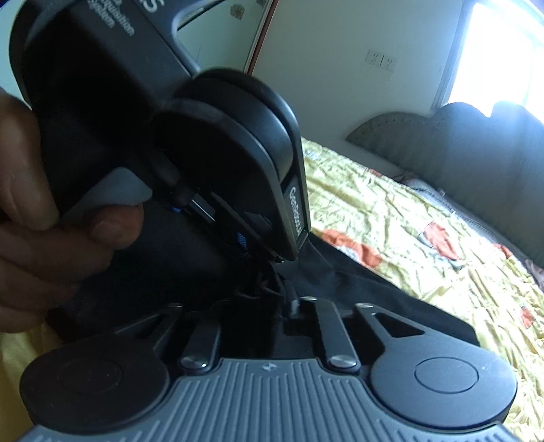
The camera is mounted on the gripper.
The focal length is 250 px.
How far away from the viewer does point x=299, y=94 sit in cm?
136.6 centimeters
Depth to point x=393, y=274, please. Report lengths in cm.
27.0 centimeters
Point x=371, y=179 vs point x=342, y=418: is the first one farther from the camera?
yes
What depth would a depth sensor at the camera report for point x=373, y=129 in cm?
122.9 centimeters
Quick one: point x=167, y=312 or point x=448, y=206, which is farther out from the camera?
point x=448, y=206
